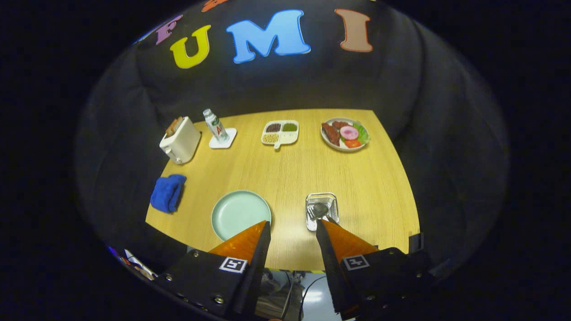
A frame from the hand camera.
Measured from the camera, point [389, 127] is 29.7 inches away.
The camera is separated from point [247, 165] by 21.8 inches.
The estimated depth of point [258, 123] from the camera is 29.1 inches.
